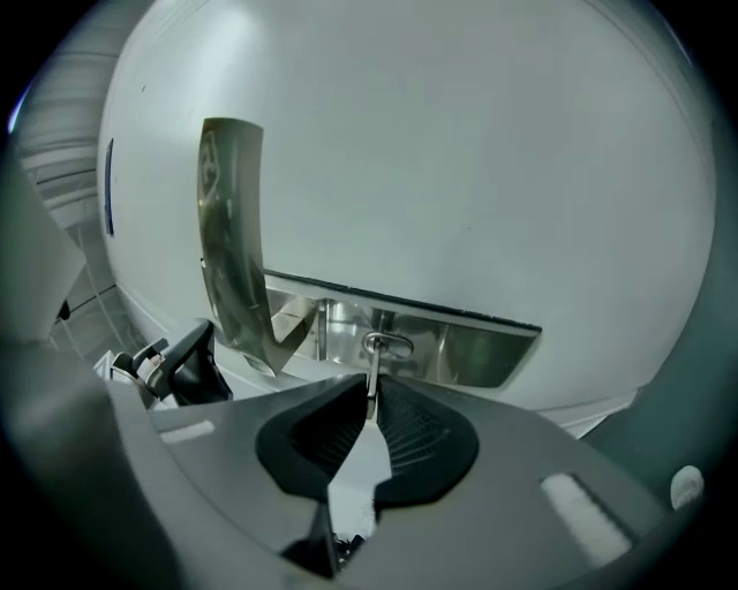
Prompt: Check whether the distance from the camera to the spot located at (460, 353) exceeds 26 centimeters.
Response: no

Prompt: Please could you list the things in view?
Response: Pale panel, shiny metal recess, bent metal piece, dark gripper

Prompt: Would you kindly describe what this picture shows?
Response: A wide-angle view shows a dark gripper reaching toward a shiny metal recess in a large pale panel, with a bent metal piece standing to the left.

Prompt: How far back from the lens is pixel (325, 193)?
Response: 11.9 centimeters

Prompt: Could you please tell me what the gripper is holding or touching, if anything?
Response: Seemingly touching a small oval metal fitting

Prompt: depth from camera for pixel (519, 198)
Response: 9.6 centimeters

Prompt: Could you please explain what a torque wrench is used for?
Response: A torque wrench is used to tighten bolts or nuts to a specific torque.

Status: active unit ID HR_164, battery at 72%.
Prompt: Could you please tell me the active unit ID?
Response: HR_164

